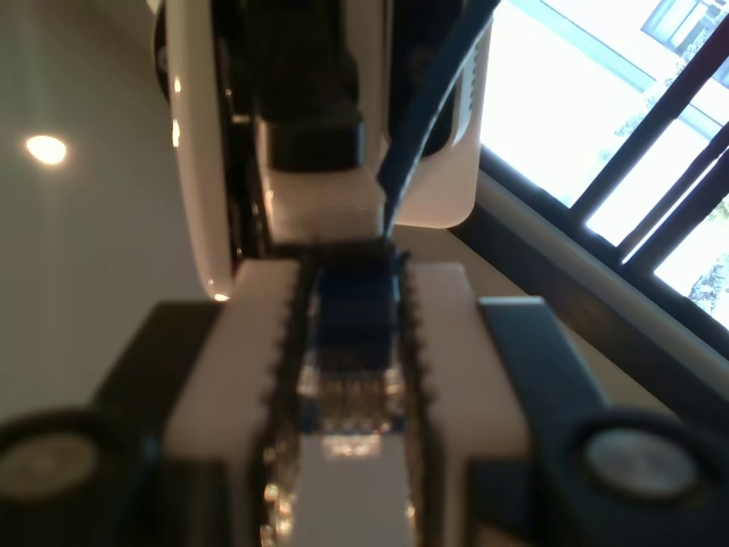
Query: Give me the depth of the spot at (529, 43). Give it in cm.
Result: 261.1
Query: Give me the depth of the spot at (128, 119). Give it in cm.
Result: 189.8
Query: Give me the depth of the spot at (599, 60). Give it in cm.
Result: 256.4
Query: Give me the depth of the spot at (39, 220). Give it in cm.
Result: 175.5
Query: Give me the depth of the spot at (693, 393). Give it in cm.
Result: 221.1
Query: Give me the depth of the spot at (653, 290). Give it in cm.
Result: 235.5
